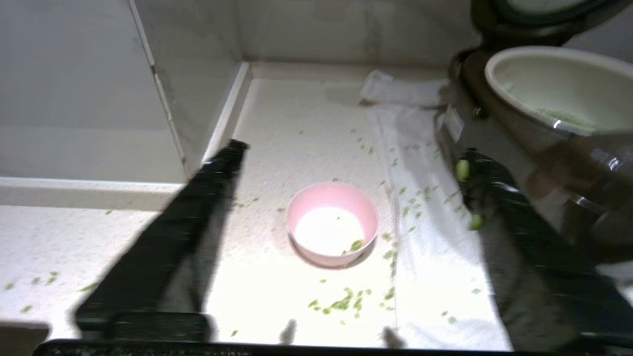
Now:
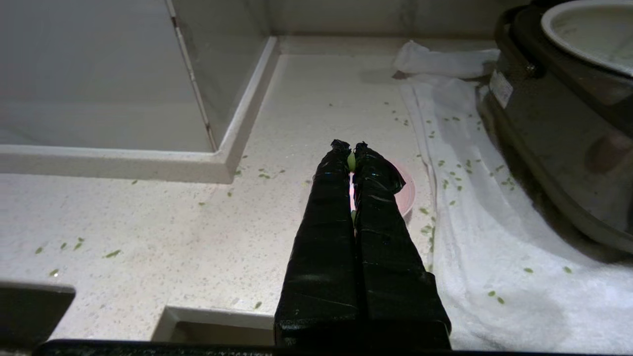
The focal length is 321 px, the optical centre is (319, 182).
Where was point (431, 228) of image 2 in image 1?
[393, 253]
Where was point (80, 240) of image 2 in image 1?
[53, 274]
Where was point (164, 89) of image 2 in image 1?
[142, 127]
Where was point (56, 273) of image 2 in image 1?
[29, 309]
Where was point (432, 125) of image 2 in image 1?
[395, 153]
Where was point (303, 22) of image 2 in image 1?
[275, 48]
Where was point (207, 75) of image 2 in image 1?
[184, 113]
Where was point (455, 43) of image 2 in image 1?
[416, 73]
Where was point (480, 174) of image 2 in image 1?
[436, 201]
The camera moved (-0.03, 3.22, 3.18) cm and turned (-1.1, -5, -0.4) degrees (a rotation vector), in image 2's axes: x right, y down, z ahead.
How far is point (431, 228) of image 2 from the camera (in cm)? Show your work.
Match in image 1: (393, 253)
Lens distortion: small
Corrected for the turn = (393, 253) rotated by (1.1, 5, 0.4) degrees = (422, 249)
Parallax in y = 249 − 228 = 21 px
Pixels from centre = 249 − 182 = 67 px
Depth = (focal length × move down − pixels from centre × move ahead) / parallax = (321 × 3.22 − 67 × 3.18) / 21 = (1033.62 − 213.06) / 21 = 820.56 / 21 = 39.1 cm
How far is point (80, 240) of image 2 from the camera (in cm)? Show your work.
Match in image 1: (53, 274)
Lens distortion: small
Corrected for the turn = (53, 274) rotated by (1.1, 5, 0.4) degrees = (98, 260)
Parallax in y = 260 − 240 = 20 px
Pixels from centre = 260 − 182 = 78 px
Depth = (focal length × move down − pixels from centre × move ahead) / parallax = (321 × 3.22 − 78 × 3.18) / 20 = (1033.62 − 248.04) / 20 = 785.58 / 20 = 39.3 cm
